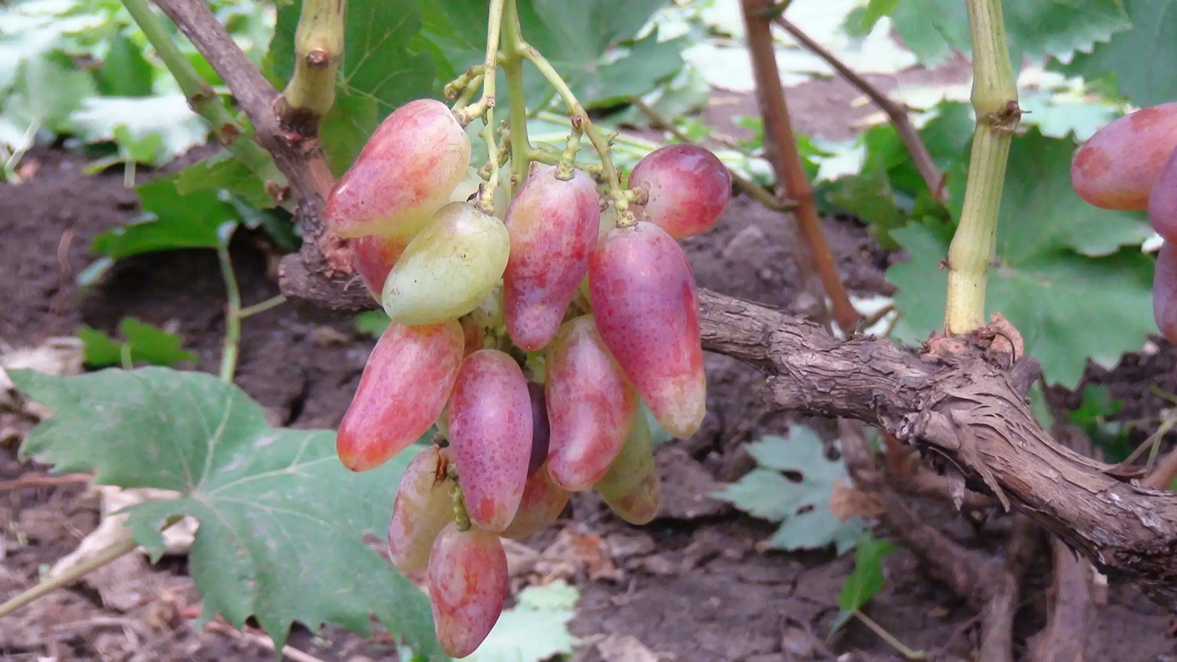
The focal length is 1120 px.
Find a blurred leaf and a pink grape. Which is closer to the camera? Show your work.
Blurred leaf: at (795, 493), depth ≈ 33.1 cm
Pink grape: at (652, 320), depth ≈ 16.9 cm
Depths: 16.9 < 33.1
Closer: pink grape
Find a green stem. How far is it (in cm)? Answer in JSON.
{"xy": [587, 132], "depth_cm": 17.3}
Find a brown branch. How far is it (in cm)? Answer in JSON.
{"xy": [883, 105], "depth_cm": 32.0}
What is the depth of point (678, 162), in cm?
18.3
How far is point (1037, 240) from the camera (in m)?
0.269
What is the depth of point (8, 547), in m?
0.315
